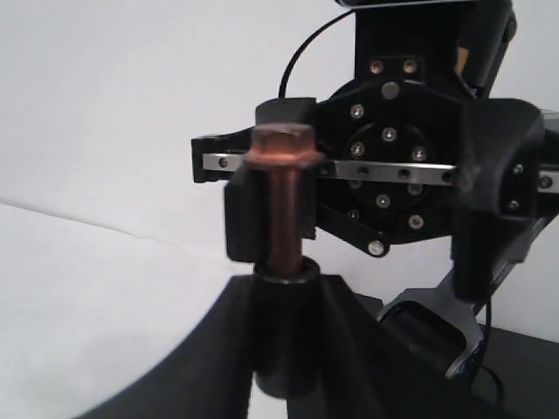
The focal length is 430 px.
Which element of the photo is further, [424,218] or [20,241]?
[20,241]

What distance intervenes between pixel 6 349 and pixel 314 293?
0.513m

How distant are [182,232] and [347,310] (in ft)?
2.218

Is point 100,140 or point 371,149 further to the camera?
point 100,140

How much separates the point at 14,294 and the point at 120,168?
0.776 ft

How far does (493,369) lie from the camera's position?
68.1cm

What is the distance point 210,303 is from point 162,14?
1.388 ft

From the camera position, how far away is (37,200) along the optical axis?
0.732 m

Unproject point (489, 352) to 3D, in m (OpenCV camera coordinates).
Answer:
(0.350, 0.270, 0.728)

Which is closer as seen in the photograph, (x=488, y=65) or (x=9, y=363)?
(x=488, y=65)

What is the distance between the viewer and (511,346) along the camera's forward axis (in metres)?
0.759

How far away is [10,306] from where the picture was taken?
544 mm

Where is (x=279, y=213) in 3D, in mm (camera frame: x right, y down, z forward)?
(0, 5, 102)

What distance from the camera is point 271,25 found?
0.614m

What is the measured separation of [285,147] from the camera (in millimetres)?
97

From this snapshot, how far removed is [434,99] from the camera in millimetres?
152

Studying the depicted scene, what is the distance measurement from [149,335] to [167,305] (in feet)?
0.211

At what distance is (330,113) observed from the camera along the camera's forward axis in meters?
0.169

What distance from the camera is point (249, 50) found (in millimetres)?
627

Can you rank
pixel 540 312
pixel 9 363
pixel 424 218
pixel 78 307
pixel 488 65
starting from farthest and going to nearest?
pixel 540 312, pixel 78 307, pixel 9 363, pixel 488 65, pixel 424 218

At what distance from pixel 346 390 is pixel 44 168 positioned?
2.462 feet

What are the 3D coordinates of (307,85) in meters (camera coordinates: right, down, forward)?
(0.041, -0.158, 0.643)

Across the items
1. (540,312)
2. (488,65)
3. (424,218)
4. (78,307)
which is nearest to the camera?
(424,218)
